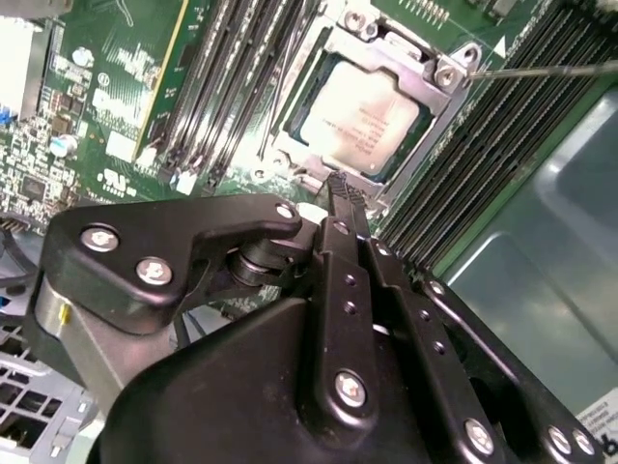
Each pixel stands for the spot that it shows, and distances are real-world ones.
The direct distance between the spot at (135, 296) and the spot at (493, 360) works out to 8.6 centimetres.
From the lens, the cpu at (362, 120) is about 17.2 centimetres away.
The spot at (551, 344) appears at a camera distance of 14.3 centimetres.
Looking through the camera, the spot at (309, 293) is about 9.5 centimetres away.
